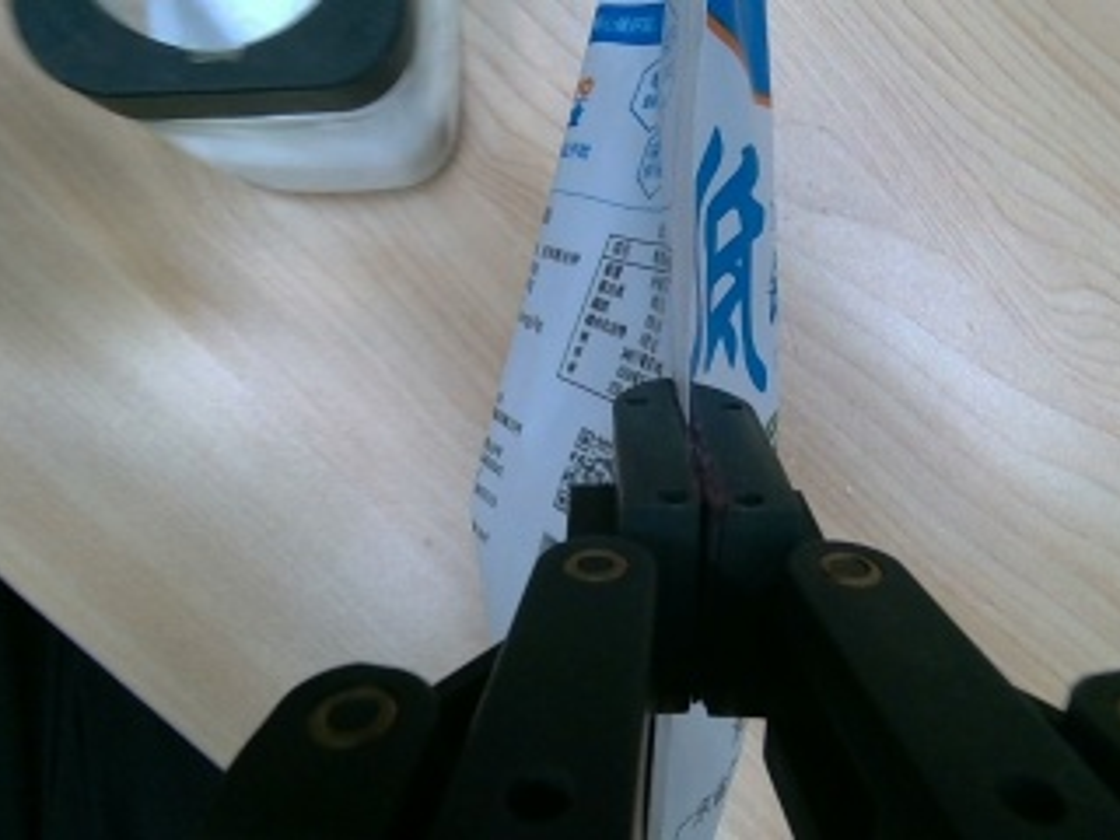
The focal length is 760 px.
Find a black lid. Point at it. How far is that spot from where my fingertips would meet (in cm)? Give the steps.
Where the fingertips would meet: pixel (674, 464), depth ≈ 11.2 cm
Black lid: pixel (330, 61), depth ≈ 14.5 cm
Ahead = object depth - fingertip depth = 14.5 - 11.2 = 3.3 cm
Right of the fingertips ≈ -6.3 cm
Down from the fingertips ≈ -7.5 cm
Distance = sqrt(ahead^2 + right^2 + down^2) = sqrt(3.3^2 + (-6.3)^2 + (-7.5)^2) = 10.3 cm
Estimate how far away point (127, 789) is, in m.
0.252
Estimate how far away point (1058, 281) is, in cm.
23.7
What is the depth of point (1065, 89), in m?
0.234
